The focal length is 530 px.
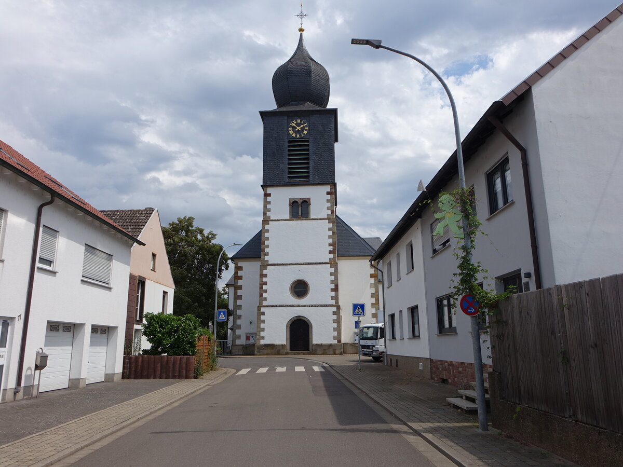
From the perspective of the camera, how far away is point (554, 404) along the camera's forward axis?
650cm

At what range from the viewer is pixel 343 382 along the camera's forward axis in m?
17.4

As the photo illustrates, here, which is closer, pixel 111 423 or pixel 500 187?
pixel 111 423

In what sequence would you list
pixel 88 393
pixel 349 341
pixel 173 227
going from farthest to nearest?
pixel 173 227
pixel 349 341
pixel 88 393

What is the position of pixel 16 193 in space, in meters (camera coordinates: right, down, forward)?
(-6.71, -0.90, 12.09)

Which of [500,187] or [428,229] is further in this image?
[428,229]

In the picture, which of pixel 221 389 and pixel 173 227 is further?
pixel 173 227

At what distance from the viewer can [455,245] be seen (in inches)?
564

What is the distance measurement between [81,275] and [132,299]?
470 cm

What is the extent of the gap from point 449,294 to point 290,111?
95.6ft

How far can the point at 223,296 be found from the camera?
6525cm

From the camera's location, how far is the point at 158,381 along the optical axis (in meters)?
17.7

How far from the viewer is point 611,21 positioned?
418 inches

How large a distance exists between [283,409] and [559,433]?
19.8ft

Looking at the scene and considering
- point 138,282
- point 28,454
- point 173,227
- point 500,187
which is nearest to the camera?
point 28,454

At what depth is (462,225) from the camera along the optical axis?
29.5 feet

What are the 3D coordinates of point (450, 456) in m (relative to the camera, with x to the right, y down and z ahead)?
(1.72, 2.77, 6.59)

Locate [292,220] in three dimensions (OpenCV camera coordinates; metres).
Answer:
(-1.45, -0.99, 39.59)

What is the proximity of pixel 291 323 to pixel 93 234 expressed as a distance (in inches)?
920

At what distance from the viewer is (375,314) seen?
4056 cm

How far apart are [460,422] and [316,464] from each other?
12.0ft

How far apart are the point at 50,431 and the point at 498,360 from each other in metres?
7.22

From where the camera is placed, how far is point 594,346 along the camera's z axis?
571 centimetres
